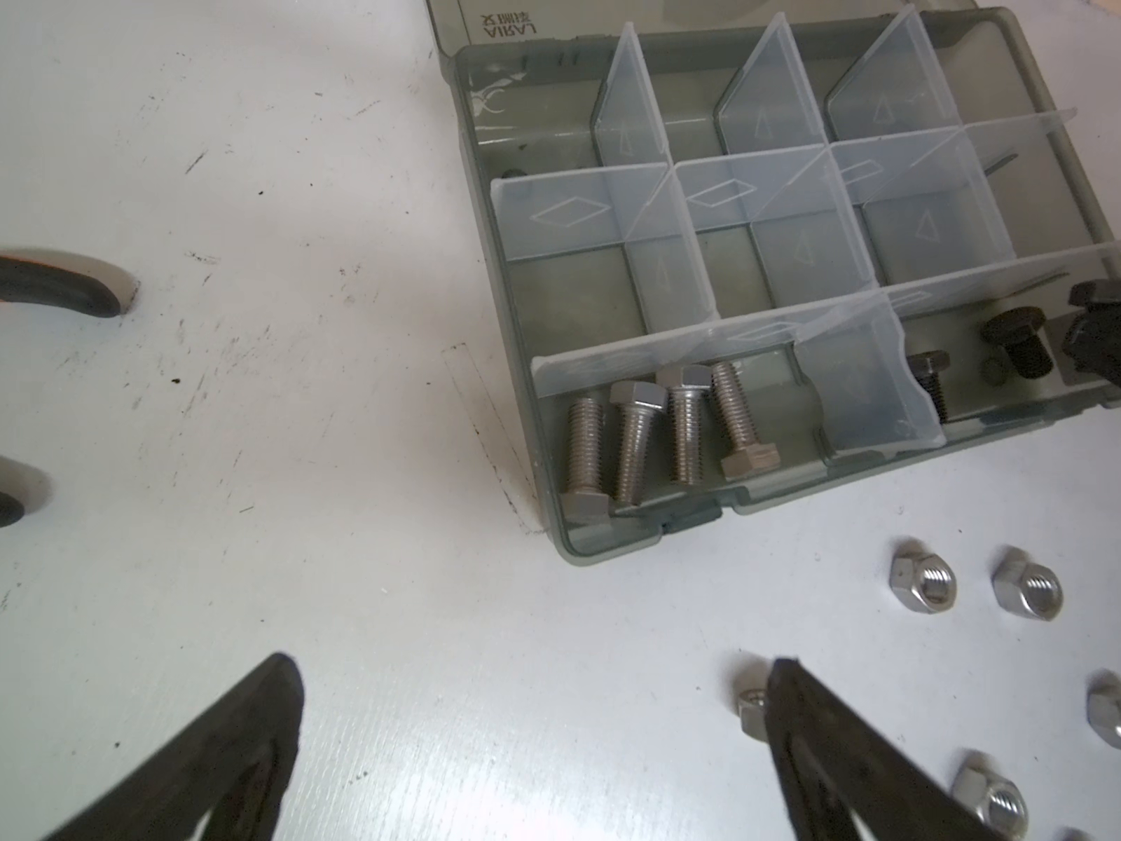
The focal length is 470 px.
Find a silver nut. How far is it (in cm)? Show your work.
Position in the image: (920, 573)
Opposite edges: (890, 583), (956, 583)
Size in the image = 956 − 890 = 66 px
Physical size ≈ 2.9 cm
Distance from the camera = focal length × physical size ÷ size in the image = 470 × 2.9 ÷ 66 = 20.7 cm
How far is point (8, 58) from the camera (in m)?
0.21
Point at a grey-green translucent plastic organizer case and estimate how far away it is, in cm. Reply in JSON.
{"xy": [785, 200], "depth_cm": 22.1}
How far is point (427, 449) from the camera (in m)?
0.21
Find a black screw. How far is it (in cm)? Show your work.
Position in the image: (1014, 328)
Opposite edges: (1010, 310), (1022, 376)
Size in the image = √((1022 − 1010)² + (376 − 310)²) = 67 px
Physical size ≈ 3.4 cm
Distance from the camera = focal length × physical size ÷ size in the image = 470 × 3.4 ÷ 67 = 23.9 cm
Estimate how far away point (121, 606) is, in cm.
17.8
